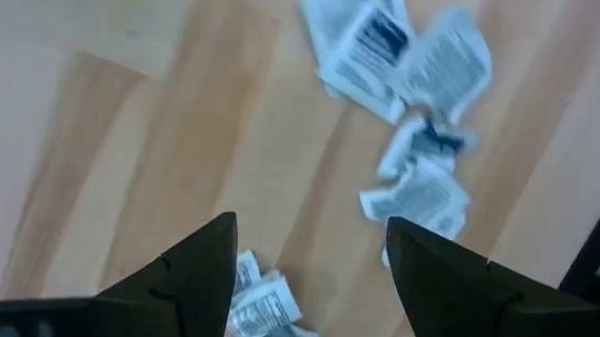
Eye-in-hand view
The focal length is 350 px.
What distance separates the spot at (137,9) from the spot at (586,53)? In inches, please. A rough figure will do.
~10in
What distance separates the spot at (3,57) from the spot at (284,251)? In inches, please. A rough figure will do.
~6in
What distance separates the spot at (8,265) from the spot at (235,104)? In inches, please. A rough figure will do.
~5in
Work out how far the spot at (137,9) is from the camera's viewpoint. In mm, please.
I'd estimate 156mm.
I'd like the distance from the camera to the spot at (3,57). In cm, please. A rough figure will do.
Depth: 15cm.
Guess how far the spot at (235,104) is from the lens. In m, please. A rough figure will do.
Close to 0.17m.
